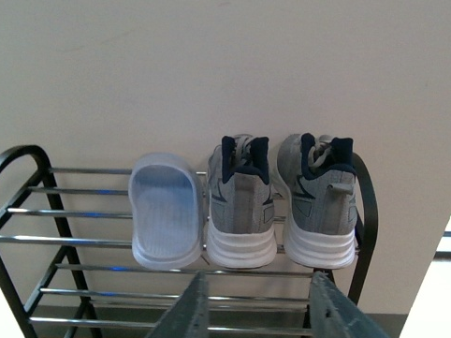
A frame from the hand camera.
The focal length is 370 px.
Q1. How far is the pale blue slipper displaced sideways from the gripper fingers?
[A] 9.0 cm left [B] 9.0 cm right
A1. A

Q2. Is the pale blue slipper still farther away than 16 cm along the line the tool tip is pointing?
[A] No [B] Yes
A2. B

